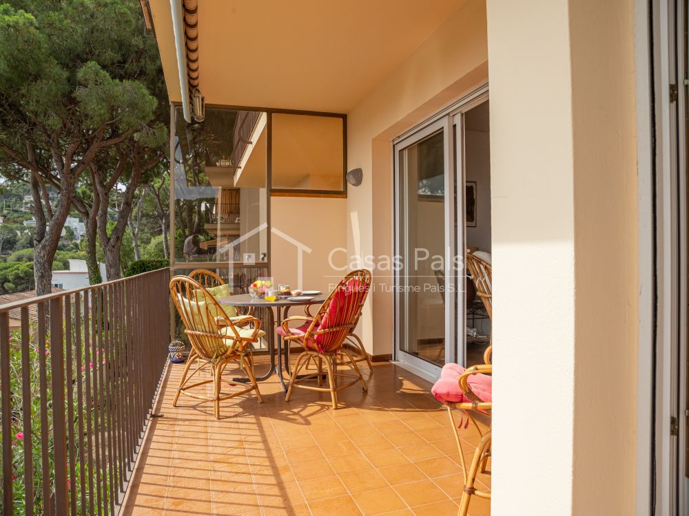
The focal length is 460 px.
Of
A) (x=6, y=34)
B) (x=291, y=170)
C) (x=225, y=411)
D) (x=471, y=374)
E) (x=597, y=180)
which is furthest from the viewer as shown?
(x=6, y=34)

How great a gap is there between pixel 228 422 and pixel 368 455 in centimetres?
107

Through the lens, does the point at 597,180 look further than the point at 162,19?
No

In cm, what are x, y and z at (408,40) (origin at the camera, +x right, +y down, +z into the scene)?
(52, -176, 375)

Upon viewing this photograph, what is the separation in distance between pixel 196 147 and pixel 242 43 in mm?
1731

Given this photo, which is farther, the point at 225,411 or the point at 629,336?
the point at 225,411

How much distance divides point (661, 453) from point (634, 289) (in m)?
0.44

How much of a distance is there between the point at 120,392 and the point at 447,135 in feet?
9.62

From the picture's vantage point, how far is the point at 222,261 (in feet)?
17.4

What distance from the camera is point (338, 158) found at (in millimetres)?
5707

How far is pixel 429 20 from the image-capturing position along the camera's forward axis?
3398 millimetres

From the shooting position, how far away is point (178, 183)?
519 cm

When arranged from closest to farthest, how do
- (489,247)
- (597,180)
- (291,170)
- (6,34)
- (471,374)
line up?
(597,180) → (471,374) → (489,247) → (291,170) → (6,34)

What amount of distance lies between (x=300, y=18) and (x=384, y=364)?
3.29 m

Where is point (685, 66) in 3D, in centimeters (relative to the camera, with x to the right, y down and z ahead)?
(92, -52, 125)

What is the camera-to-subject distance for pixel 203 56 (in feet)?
13.3

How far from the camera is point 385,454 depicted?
261cm

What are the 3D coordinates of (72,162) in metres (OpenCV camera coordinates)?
(-6.19, -2.17, 10.53)

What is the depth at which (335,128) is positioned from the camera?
5730 mm

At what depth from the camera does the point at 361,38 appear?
3.71 meters

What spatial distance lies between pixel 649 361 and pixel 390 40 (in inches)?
128

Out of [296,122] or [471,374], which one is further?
[296,122]

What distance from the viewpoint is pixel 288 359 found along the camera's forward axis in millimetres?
4070
